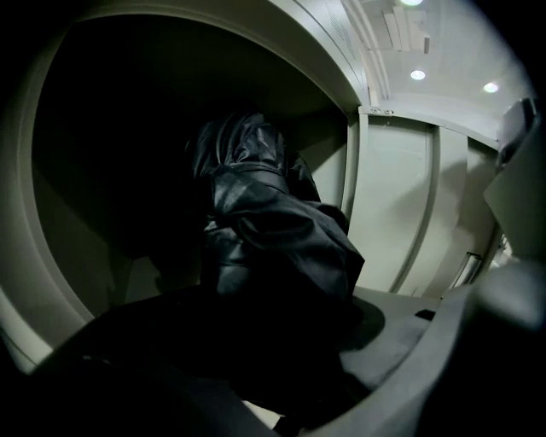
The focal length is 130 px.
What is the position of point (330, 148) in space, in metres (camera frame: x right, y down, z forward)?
(0.098, -0.119, 0.190)

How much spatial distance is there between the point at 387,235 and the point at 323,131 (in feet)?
0.64

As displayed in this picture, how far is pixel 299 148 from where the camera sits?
230 mm

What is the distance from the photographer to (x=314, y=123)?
0.643ft

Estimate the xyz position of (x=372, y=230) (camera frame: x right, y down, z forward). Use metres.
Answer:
(0.140, 0.016, 0.153)

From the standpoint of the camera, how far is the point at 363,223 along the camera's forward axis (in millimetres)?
159

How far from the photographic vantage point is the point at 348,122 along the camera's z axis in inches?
4.98

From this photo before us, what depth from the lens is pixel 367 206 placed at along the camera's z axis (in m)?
0.15

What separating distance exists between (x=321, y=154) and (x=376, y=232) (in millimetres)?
154

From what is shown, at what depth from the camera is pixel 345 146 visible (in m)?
0.17

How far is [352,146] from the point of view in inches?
5.18

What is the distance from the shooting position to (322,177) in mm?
211

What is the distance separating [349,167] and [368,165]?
0.03 meters

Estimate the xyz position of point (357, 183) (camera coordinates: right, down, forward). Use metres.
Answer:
(0.116, -0.047, 0.152)

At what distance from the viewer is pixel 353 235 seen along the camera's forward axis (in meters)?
0.17
